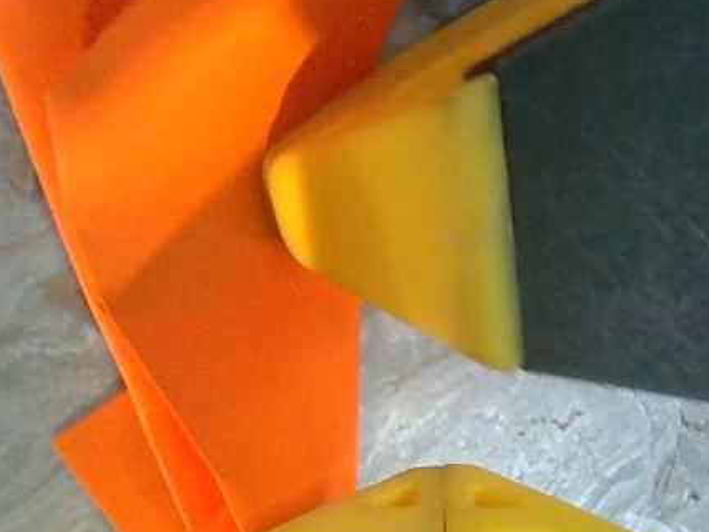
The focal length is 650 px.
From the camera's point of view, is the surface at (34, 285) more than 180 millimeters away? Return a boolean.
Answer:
false
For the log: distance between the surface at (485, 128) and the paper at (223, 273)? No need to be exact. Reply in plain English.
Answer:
Approximately 45 millimeters.
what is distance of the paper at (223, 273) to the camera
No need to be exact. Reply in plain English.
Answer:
The depth is 93 millimeters.
